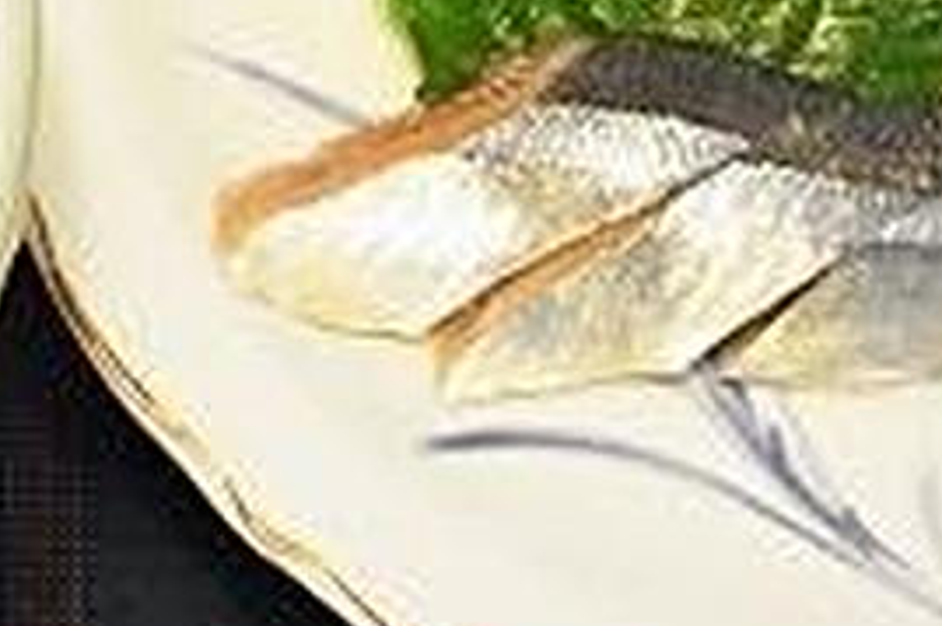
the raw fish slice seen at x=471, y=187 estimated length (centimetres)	5.7
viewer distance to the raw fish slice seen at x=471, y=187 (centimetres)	72.4
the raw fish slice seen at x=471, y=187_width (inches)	0.8
